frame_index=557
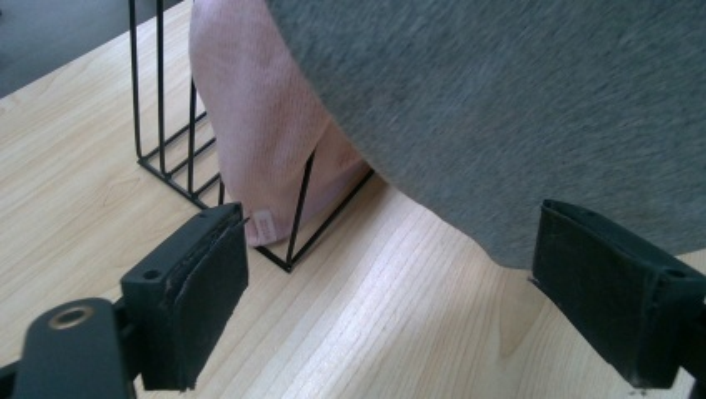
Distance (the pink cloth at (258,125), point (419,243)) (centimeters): 14
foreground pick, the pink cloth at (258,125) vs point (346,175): pink cloth at (258,125)
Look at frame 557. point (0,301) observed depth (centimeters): 22
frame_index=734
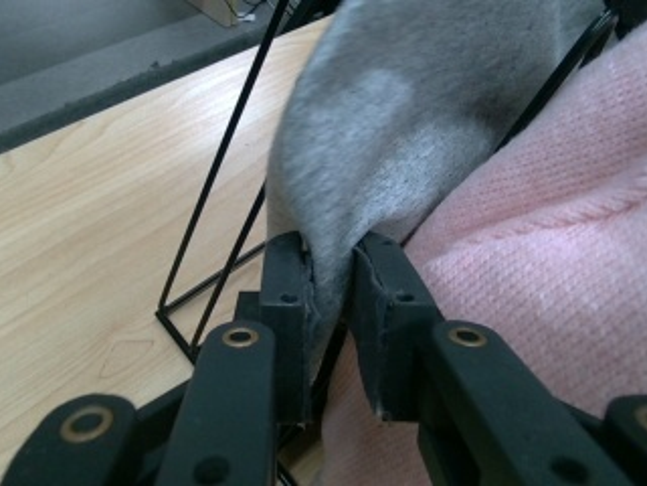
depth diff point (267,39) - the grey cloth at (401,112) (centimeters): 6
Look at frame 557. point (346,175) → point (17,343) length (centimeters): 22
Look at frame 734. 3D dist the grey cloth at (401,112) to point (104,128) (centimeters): 29
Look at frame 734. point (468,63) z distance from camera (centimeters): 10
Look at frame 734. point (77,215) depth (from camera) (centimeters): 26
